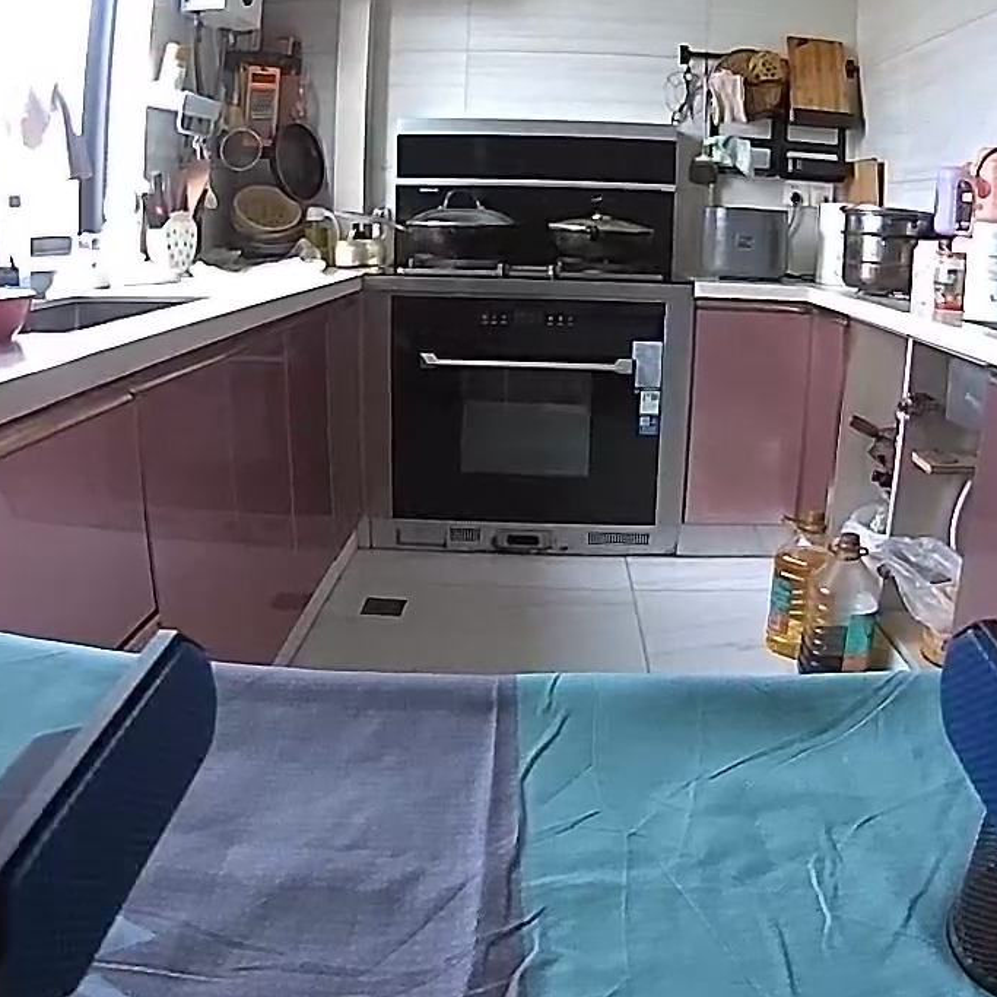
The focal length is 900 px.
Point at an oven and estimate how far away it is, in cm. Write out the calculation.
Location: (532, 406)
Edges: (372, 409), (686, 419)
Span in the image = sqrt((686 - 372)**2 + (419 - 409)**2) = 314 px
Physical span ~ 86.6 cm
Depth = focal length * physical span / span in the image = 900 * 86.6 / 314 = 248.2 cm
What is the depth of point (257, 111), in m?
2.634
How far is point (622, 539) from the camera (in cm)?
253.8
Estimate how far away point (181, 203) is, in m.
2.249
